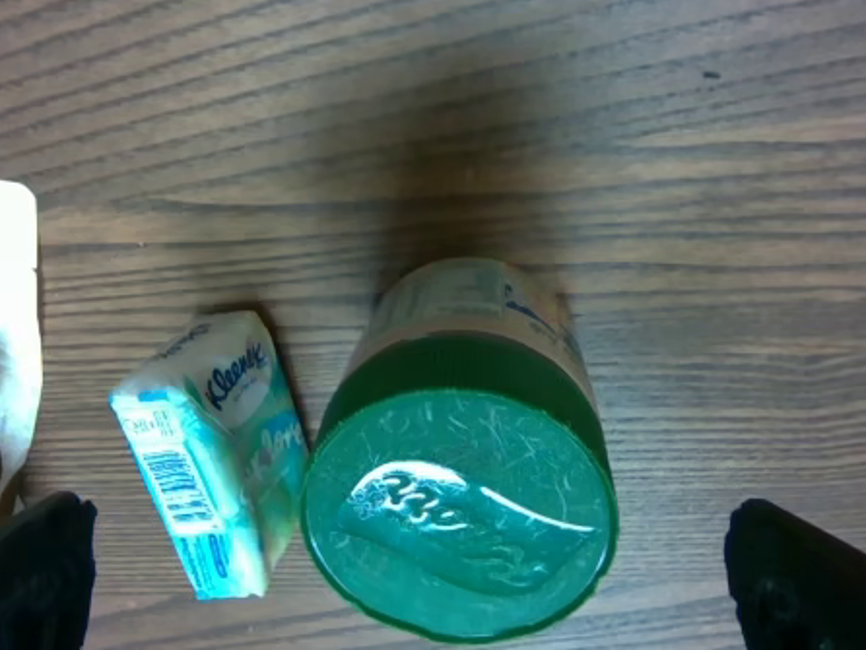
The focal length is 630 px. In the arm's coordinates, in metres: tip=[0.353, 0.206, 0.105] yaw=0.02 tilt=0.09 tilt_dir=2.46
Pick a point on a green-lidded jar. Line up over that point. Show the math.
Green-lidded jar: pixel (459, 503)
Where the gripper would land: (434, 431)
Offset right in the image ~ 0.006 m
Offset up in the image ~ -0.015 m
Image right, in the arm's axes = (cos(yaw), sin(yaw)) = (cos(0.02), sin(0.02)) = (1.000, 0.020)
Image up, in the arm's axes = (-sin(yaw), cos(yaw)) = (-0.020, 1.000)
Move = offset right * image right + offset up * image up = 0.006 * (1.000, 0.020) + (-0.015) * (-0.020, 1.000) = (0.006, -0.015) m
New position = tip + move = (0.353, 0.206) + (0.006, -0.015) = (0.359, 0.191) m
Distance to move = sqrt(0.006**2 + (-0.015)**2) = 0.016 m
Already lined up (within 0.02 m)? 0.016 < 0.02, so yes
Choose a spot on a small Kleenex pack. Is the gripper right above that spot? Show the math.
Small Kleenex pack: pixel (204, 400)
Where the gripper would land: (434, 431)
Offset right in the image ~ -0.064 m
Offset up in the image ~ -0.020 m (measured parallel to the ground, though from here the point appears above the landing spot)
Image right, in the arm's axes = (cos(yaw), sin(yaw)) = (cos(0.02), sin(0.02)) = (1.000, 0.020)
Image up, in the arm's axes = (-sin(yaw), cos(yaw)) = (-0.020, 1.000)
Move = offset right * image right + offset up * image up = -0.064 * (1.000, 0.020) + (-0.020) * (-0.020, 1.000) = (-0.064, -0.021) m
New position = tip + move = (0.353, 0.206) + (-0.064, -0.021) = (0.289, 0.185) m
Distance to move = sqrt((-0.064)**2 + (-0.021)**2) = 0.067 m
Lined up (within 0.02 m)? 0.067 >= 0.02, so no
